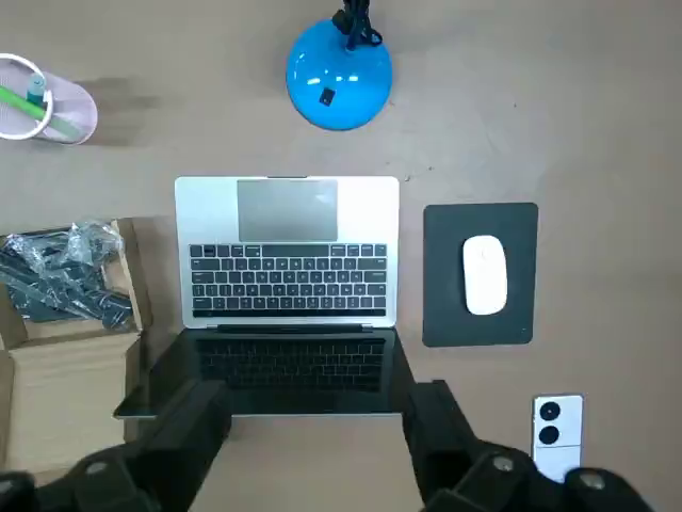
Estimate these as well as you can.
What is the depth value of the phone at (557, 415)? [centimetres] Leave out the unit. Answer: 62.8
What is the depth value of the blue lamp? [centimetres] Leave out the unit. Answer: 53.9
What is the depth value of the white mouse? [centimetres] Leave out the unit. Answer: 56.7
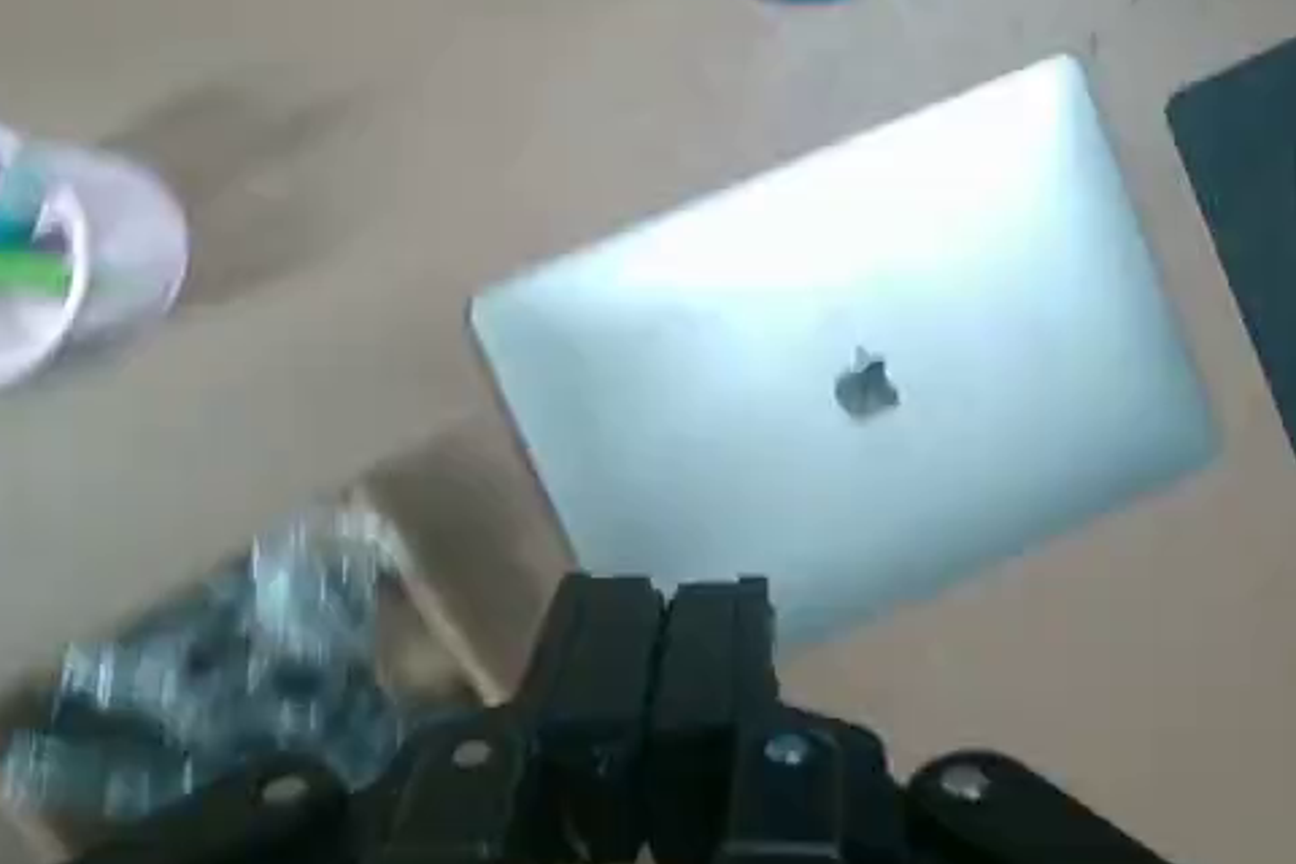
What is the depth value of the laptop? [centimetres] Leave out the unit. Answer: 49.2
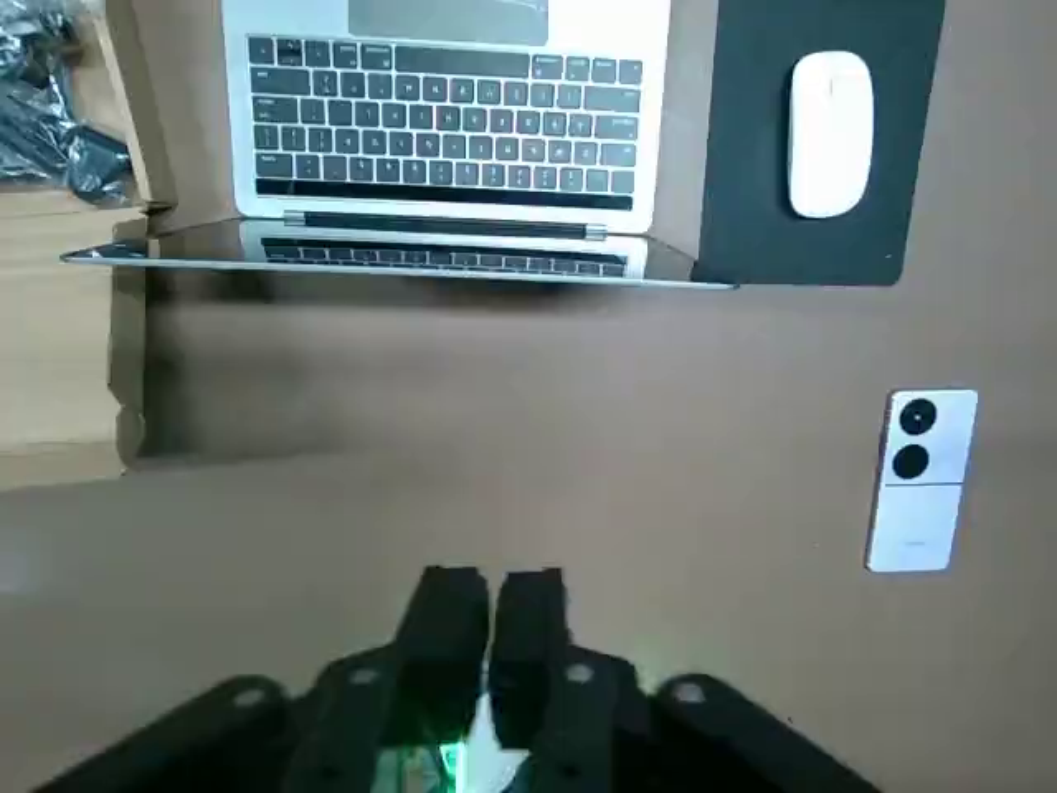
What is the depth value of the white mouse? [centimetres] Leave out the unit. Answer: 44.6
